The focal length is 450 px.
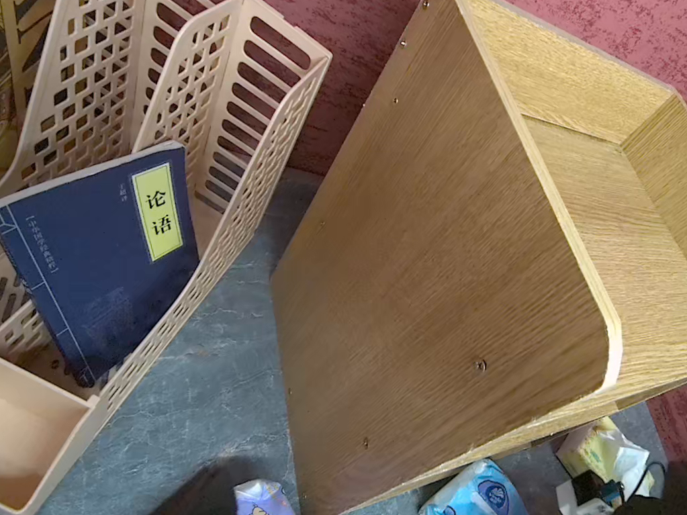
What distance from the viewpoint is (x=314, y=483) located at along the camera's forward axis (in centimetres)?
45.2

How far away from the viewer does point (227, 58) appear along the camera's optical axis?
0.444 metres

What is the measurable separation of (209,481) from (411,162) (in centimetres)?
24.9

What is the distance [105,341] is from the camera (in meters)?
0.468

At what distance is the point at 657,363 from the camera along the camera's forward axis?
0.977 ft

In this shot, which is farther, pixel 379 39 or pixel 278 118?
pixel 379 39

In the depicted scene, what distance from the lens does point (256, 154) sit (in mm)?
380

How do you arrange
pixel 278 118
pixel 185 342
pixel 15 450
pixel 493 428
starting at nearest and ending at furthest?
pixel 493 428
pixel 278 118
pixel 15 450
pixel 185 342

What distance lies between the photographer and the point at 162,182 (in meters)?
0.433

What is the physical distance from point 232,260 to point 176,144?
7.14 inches

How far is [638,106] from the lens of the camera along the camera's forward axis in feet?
1.351

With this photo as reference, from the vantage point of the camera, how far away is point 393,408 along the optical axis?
0.327 metres

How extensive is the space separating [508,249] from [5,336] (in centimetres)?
38.0

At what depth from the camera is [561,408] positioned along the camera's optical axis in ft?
0.654

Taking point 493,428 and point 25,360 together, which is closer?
point 493,428

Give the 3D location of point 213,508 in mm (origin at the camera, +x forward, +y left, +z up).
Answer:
(98, 23, -45)

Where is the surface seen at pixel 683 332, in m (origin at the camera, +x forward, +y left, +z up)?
(0.332, -0.287, -0.062)

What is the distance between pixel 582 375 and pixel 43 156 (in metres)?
0.475

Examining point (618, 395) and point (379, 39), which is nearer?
point (618, 395)

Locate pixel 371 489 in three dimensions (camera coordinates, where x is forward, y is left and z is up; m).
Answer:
(0.352, -0.025, -0.161)

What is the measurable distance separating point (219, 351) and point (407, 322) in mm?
282

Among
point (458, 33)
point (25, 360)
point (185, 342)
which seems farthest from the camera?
point (185, 342)

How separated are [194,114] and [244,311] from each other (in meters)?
0.211
